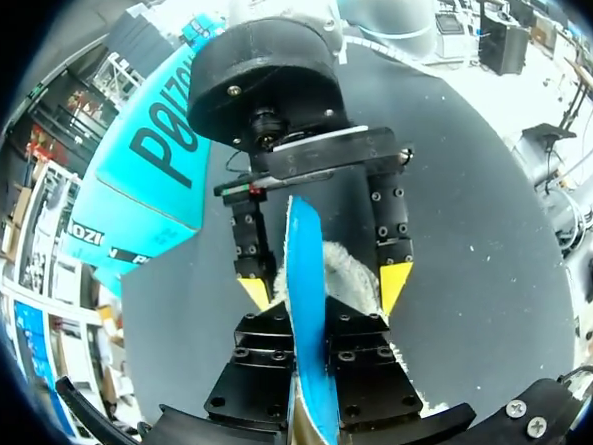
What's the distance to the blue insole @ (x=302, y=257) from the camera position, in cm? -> 9.0 cm
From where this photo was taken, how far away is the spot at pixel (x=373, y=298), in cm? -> 12.0 cm
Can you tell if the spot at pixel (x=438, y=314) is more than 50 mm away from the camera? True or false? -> true
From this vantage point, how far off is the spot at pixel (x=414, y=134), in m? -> 0.178 m
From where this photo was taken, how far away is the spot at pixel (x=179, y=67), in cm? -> 25.8 cm
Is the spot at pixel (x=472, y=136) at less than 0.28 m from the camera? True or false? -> true
